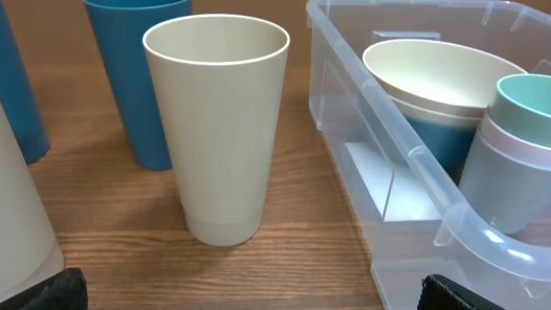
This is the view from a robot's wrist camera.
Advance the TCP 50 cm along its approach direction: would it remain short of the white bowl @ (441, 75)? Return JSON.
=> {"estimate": false}
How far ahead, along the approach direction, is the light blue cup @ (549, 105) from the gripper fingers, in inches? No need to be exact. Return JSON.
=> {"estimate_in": 7}
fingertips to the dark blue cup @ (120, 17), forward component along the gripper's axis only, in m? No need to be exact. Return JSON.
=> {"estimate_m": 0.21}
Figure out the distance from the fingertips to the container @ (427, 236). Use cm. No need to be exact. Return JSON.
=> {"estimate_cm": 13}
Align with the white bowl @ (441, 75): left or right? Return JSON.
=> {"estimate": "right"}
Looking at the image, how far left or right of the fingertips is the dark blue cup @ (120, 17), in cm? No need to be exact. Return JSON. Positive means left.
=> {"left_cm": 10}
